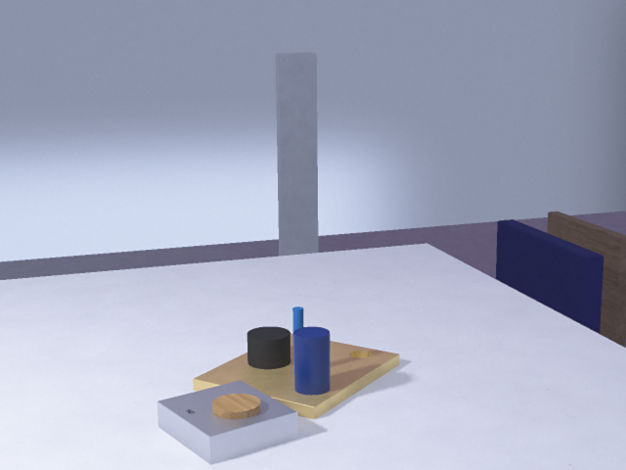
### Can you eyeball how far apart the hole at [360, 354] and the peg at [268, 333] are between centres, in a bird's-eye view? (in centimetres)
9.5 centimetres.

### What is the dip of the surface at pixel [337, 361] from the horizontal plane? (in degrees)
0°.

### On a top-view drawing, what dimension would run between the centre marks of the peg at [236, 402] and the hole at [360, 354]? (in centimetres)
20.9 centimetres.

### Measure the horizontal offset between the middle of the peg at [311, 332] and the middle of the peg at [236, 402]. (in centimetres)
10.3 centimetres.

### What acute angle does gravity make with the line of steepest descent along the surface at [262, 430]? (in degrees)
0°.

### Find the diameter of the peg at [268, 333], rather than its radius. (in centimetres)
4.4 centimetres.

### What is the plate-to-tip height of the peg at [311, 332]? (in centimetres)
5.6 centimetres.

